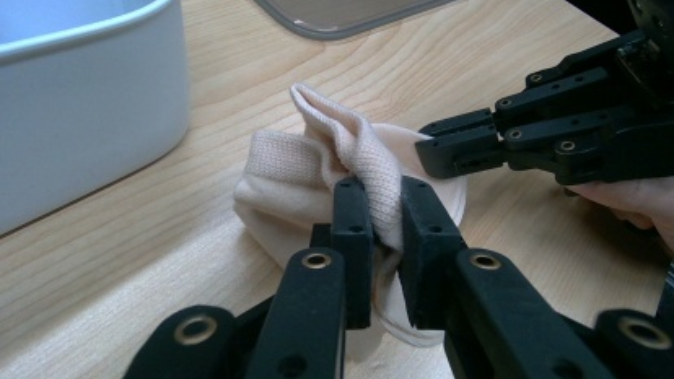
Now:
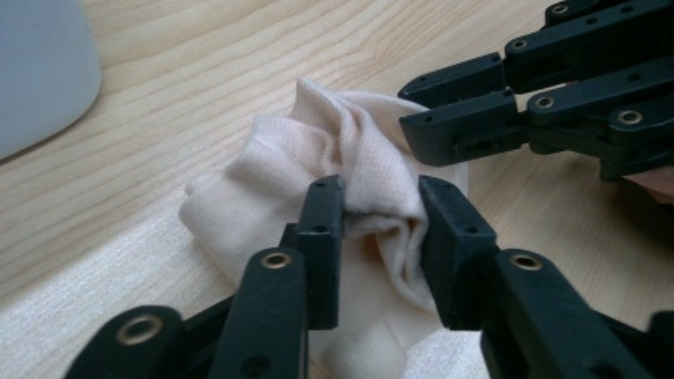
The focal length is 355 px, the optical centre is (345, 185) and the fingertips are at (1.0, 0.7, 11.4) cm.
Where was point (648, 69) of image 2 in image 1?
[585, 117]
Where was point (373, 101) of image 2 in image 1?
[390, 131]
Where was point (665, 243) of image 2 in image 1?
[630, 257]
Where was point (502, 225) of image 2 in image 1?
[494, 237]
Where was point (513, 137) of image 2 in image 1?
[496, 158]
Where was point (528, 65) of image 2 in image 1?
[512, 118]
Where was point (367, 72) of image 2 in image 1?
[384, 115]
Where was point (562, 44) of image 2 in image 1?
[535, 103]
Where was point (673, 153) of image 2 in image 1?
[599, 172]
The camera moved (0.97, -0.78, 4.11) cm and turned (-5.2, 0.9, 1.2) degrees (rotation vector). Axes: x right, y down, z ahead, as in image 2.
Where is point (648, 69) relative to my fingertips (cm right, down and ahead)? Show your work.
Match in image 1: (585, 117)
Lens distortion: small
Corrected for the turn = (585, 117) rotated by (5.2, -0.9, -1.2) degrees = (580, 79)
Shift in x = 580 - 648 = -68 px
Pixels from centre = 580 - 345 = 235 px
Depth = (focal length * move right - pixels from centre * move ahead) / shift = (355 * 0.97 - 235 * 4.11) / (-68) = (344.35 - 965.85) / (-68) = -621.5 / (-68) = 9.1 cm
Right of the camera = (x - centre x) * depth / focal length = (648 - 345) * 9.1 / 355 = 7.8 cm
Down from the camera = (y - centre y) * depth / focal length = (69 - 185) * 9.1 / 355 = -3.0 cm
From the fingertips = (right, down, depth) - fingertips = (7.8, -3.0, 9.1) - (1.0, 0.7, 11.4) = (6.8, -3.7, -2.3) cm
Would closing now pinch that exact spot? no
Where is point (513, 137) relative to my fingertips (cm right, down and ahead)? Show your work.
Match in image 1: (496, 158)
Lens distortion: small
Corrected for the turn = (496, 158) rotated by (5.2, -0.9, -1.2) degrees = (490, 122)
Shift in x = 490 - 513 = -23 px
Pixels from centre = 490 - 345 = 145 px
Depth = (focal length * move right - pixels from centre * move ahead) / shift = (355 * 0.97 - 145 * 4.11) / (-23) = (344.35 - 595.95) / (-23) = -251.6 / (-23) = 10.9 cm
Right of the camera = (x - centre x) * depth / focal length = (513 - 345) * 10.9 / 355 = 5.2 cm
Down from the camera = (y - centre y) * depth / focal length = (137 - 185) * 10.9 / 355 = -1.5 cm
From the fingertips = (right, down, depth) - fingertips = (5.2, -1.5, 10.9) - (1.0, 0.7, 11.4) = (4.2, -2.2, -0.5) cm
Would closing now pinch that exact spot? no
